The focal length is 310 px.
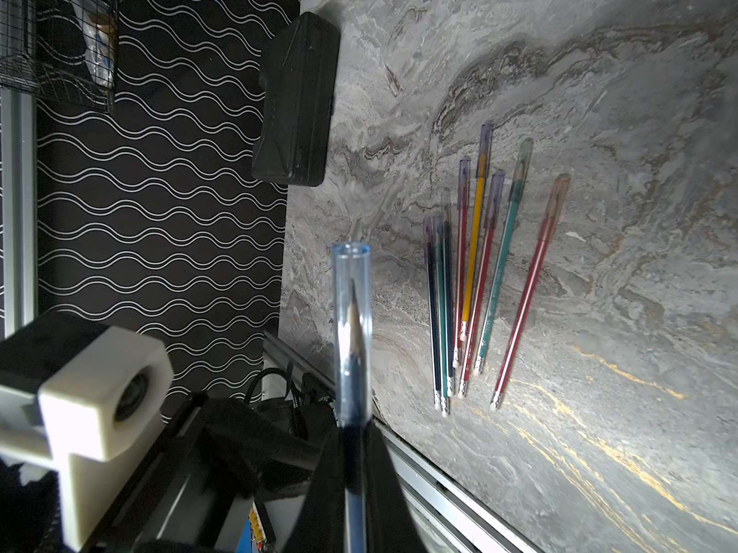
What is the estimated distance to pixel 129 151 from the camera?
51.2 centimetres

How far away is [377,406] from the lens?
16.27 inches

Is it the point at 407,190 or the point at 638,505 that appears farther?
the point at 407,190

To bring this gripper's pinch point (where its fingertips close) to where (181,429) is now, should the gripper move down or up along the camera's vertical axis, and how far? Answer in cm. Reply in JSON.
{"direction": "down", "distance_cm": 2.3}

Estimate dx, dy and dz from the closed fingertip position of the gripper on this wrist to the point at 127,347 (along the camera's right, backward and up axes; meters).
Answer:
(-0.089, -0.018, 0.024)

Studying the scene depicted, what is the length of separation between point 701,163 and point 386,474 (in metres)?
0.252

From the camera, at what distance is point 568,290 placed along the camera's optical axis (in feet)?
0.800

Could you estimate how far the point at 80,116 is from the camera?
467 mm

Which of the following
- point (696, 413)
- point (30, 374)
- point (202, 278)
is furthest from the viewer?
point (202, 278)

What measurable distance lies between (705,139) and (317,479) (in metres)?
0.272

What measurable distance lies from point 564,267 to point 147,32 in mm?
699

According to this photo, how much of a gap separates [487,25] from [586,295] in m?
0.249

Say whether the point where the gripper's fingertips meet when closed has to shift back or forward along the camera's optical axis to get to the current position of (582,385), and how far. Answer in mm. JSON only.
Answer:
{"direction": "forward", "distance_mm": 141}

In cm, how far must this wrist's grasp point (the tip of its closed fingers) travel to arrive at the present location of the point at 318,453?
10.0

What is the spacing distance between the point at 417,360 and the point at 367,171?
0.803 ft

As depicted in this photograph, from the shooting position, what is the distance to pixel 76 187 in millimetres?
475

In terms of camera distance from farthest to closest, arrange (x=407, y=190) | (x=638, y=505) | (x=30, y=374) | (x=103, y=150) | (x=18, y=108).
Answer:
(x=103, y=150), (x=18, y=108), (x=407, y=190), (x=638, y=505), (x=30, y=374)

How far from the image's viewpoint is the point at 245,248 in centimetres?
65.5

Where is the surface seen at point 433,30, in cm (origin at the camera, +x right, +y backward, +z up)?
(7.2, -34.3, 25.7)

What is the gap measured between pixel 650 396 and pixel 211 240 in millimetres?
658

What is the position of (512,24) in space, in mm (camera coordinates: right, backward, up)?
(129, -276, 211)

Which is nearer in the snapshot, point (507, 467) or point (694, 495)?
point (694, 495)

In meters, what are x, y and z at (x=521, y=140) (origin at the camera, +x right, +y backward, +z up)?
(0.133, -0.270, 0.111)

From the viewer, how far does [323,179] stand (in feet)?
1.705

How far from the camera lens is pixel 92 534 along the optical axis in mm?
119

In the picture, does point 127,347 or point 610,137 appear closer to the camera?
point 127,347

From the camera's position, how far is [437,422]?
1.110 ft
